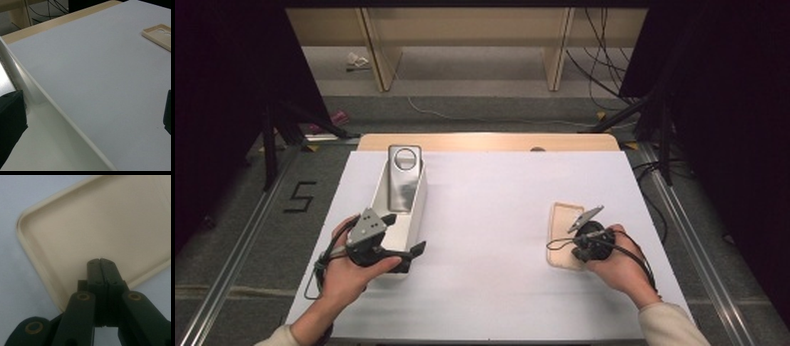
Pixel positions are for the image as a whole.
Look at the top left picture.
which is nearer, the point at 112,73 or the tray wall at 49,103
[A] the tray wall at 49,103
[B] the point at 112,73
A

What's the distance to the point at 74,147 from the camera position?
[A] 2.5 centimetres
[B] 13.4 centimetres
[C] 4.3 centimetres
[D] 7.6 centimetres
B

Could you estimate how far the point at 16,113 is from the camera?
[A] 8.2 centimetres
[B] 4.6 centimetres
A

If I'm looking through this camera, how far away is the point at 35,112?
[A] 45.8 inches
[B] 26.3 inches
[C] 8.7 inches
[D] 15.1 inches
C

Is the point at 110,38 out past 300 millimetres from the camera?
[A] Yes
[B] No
A

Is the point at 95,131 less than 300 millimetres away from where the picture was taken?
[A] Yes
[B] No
A

